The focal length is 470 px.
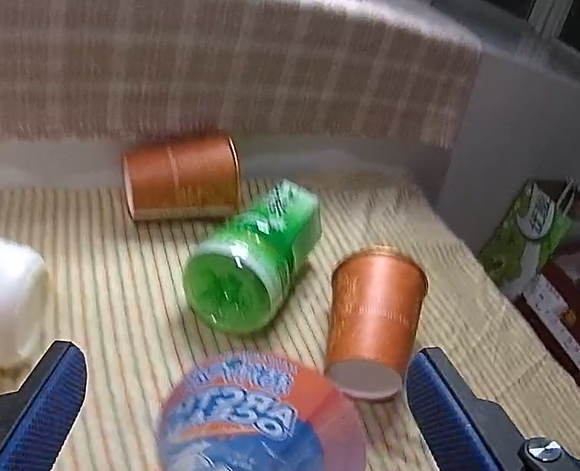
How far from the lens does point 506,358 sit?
38.2 centimetres

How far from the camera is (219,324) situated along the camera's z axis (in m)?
0.314

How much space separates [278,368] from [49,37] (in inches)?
10.70

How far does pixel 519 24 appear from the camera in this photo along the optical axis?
161.6 cm

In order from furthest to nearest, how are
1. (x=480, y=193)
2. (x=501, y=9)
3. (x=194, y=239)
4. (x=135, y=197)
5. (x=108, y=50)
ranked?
(x=501, y=9) > (x=480, y=193) > (x=194, y=239) > (x=135, y=197) > (x=108, y=50)

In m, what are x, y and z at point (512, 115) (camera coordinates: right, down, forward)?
(0.322, -0.169, 0.610)

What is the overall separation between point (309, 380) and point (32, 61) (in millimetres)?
283

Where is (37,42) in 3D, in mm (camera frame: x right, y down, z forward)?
(-173, -136, 275)

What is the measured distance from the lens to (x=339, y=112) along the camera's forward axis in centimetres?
45.4

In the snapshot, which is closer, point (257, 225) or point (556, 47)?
point (257, 225)

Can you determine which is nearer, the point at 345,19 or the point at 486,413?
the point at 486,413

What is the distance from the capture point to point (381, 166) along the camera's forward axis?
553 millimetres

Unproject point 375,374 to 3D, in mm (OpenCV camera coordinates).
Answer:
(55, 87, 286)

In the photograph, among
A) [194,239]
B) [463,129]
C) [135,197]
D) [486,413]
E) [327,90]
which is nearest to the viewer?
[486,413]

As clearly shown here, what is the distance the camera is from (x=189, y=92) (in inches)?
14.37

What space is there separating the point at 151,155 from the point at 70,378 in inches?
10.98

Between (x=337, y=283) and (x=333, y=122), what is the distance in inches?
7.51

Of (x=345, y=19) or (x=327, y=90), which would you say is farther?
(x=327, y=90)

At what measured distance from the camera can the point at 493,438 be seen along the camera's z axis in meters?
0.082

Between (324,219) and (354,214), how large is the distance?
35 mm

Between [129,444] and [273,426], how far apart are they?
0.123 meters

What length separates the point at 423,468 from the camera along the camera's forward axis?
279mm

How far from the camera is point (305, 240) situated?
0.357 m
